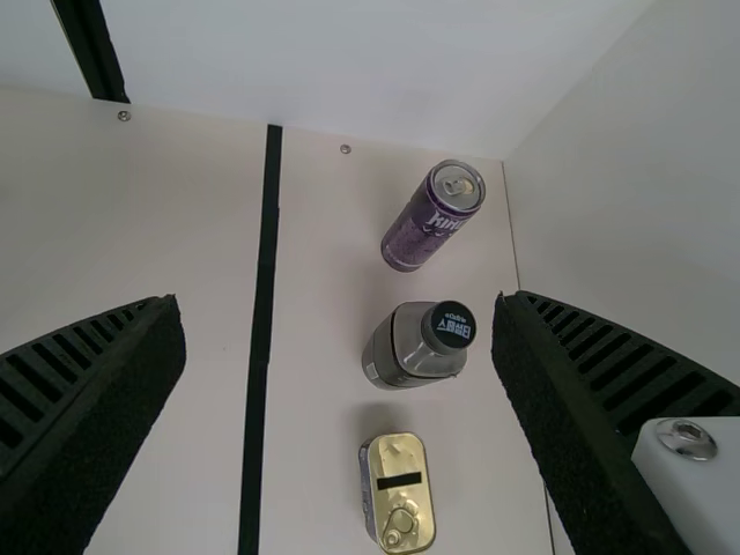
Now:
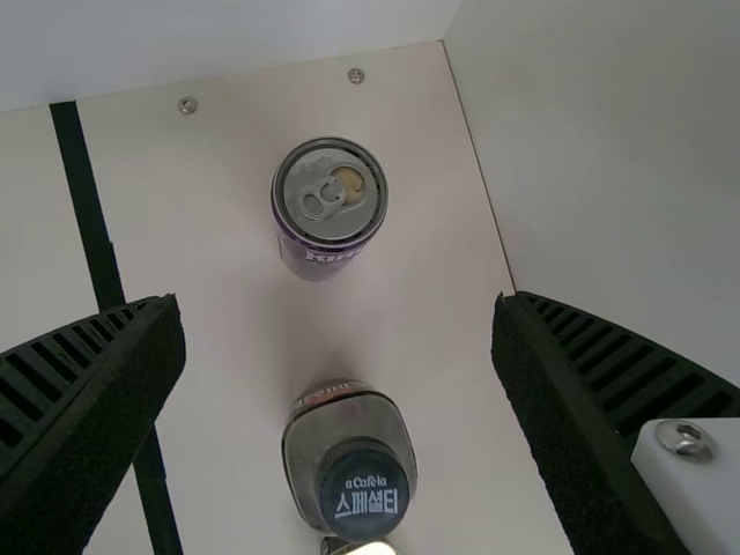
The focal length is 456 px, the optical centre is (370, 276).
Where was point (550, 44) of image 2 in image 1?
[573, 164]
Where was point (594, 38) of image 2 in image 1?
[598, 160]
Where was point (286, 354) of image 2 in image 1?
[370, 311]
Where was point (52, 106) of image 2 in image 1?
[269, 126]
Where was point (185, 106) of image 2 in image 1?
[344, 149]
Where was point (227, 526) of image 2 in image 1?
[301, 413]
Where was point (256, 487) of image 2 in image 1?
[328, 392]
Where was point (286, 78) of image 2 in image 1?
[406, 154]
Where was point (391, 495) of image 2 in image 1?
[469, 329]
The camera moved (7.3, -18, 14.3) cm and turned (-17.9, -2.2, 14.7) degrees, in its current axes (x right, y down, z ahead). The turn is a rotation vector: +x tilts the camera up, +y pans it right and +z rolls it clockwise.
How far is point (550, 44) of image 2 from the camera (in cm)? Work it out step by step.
Match in image 1: (573, 164)
Lens distortion: small
Corrected for the turn = (573, 164) rotated by (17.9, 2.2, -14.7) degrees = (568, -72)
Parallax in y = -72 - 44 = -116 px
Pixels from centre = -72 - 276 = -348 px
Depth = (focal length * move down - pixels from centre * move ahead) / parallax = (456 * (-18) - (-348) * 14.3) / (-116) = (-8208 - (-4976.4)) / (-116) = -3231.6 / (-116) = 27.9 cm
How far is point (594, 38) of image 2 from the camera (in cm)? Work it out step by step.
Match in image 1: (598, 160)
Lens distortion: small
Corrected for the turn = (598, 160) rotated by (17.9, 2.2, -14.7) degrees = (597, -86)
Parallax in y = -86 - 38 = -124 px
Pixels from centre = -86 - 276 = -362 px
Depth = (focal length * move down - pixels from centre * move ahead) / parallax = (456 * (-18) - (-362) * 14.3) / (-124) = (-8208 - (-5176.6)) / (-124) = -3031.4 / (-124) = 24.4 cm
